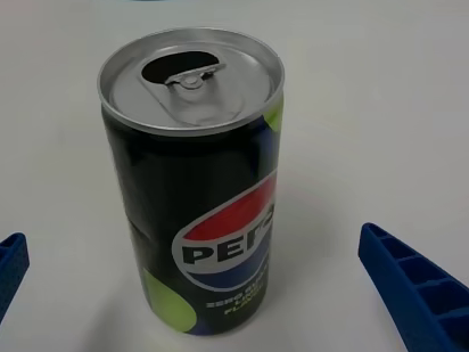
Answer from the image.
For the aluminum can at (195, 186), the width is 4.7 cm.
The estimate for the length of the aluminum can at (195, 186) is 11.1 cm.
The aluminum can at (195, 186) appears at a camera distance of 11.7 cm.
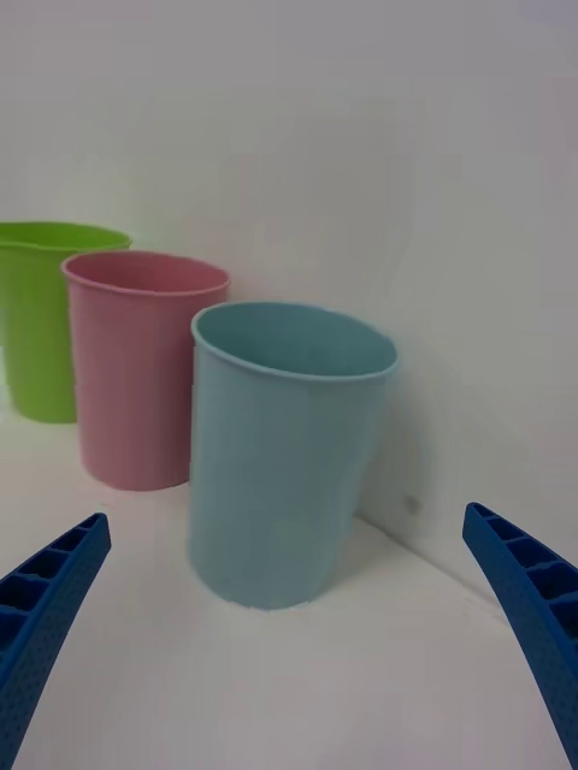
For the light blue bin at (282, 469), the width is 14.5 cm.
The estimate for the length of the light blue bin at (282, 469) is 26.8 cm.
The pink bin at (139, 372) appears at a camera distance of 44.7 cm.
